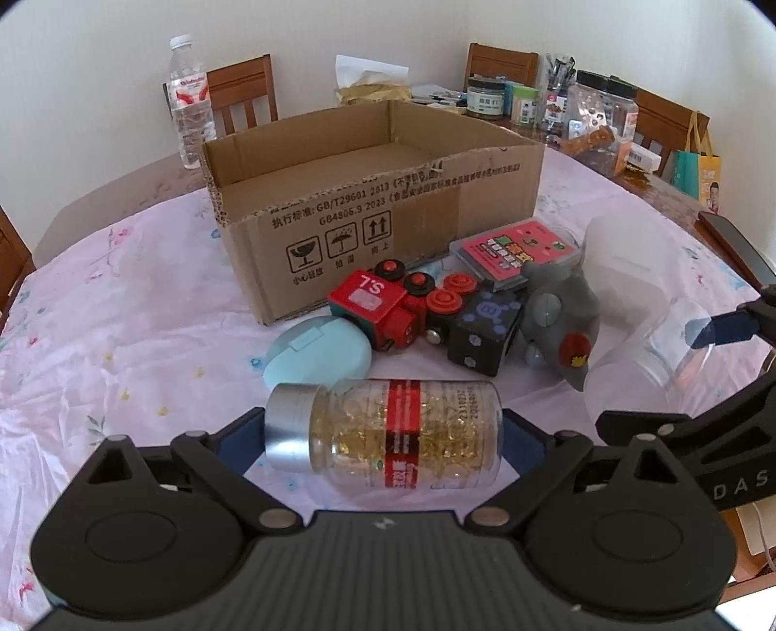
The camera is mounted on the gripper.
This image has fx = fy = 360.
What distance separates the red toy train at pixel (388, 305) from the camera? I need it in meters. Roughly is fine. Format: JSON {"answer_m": 0.19}
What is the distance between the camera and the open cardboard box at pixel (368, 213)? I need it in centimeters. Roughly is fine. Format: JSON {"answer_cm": 20}
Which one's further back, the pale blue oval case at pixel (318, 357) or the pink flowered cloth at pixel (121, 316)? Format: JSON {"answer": "pink flowered cloth"}
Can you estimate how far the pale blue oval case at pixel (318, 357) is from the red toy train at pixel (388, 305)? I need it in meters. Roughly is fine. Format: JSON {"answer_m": 0.05}
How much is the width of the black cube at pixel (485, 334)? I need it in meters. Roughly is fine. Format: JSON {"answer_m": 0.03}
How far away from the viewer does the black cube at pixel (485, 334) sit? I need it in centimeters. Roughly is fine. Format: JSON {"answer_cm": 17}
